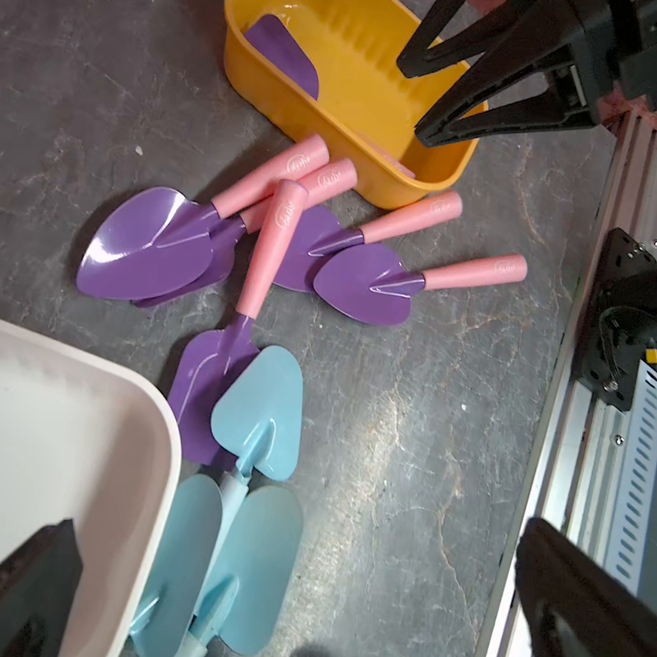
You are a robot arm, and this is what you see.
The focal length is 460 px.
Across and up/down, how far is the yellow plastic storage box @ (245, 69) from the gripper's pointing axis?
The alignment correction needed for the yellow plastic storage box @ (245, 69) in the gripper's frame is 39 mm left and 68 mm up.
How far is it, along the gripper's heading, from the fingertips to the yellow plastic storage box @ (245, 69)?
The approach-axis offset between the TCP and the yellow plastic storage box @ (245, 69) is 355 mm.
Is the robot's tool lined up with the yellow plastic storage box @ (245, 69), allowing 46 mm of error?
no
